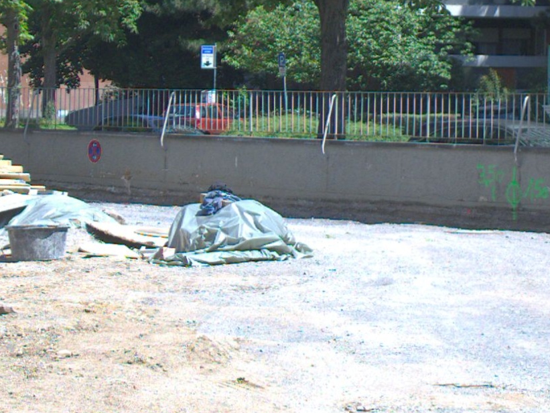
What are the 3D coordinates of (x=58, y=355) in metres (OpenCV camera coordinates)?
(-1.39, 0.95, 14.69)

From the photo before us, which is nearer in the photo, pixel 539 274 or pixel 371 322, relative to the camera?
pixel 371 322

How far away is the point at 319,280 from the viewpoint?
21.6 meters

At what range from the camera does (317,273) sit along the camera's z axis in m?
22.6

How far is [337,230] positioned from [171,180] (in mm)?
8518

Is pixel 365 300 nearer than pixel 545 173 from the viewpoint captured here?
Yes

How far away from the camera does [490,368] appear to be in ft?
49.7

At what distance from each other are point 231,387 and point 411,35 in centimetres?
5848

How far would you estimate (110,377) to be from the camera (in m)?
13.5

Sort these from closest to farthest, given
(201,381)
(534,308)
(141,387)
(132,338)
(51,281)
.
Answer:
(141,387)
(201,381)
(132,338)
(534,308)
(51,281)

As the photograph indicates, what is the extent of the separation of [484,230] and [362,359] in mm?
13606

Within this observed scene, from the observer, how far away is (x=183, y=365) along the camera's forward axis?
14.2 meters

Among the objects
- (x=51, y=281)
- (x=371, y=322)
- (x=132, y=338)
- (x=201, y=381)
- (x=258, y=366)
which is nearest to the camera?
(x=201, y=381)

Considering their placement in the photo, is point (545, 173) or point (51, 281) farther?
point (545, 173)

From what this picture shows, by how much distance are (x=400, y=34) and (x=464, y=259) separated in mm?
47157

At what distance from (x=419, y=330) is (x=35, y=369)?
4.34 meters

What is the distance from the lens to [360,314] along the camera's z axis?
18609 mm

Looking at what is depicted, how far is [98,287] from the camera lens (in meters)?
20.2

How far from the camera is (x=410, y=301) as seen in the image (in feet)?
65.1

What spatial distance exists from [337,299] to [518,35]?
60317 millimetres

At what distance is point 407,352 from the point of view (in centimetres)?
1590

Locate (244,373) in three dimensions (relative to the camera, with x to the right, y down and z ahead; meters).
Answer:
(-0.19, 1.02, 14.19)

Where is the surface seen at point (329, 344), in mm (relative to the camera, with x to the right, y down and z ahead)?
(395, 979, 16498)
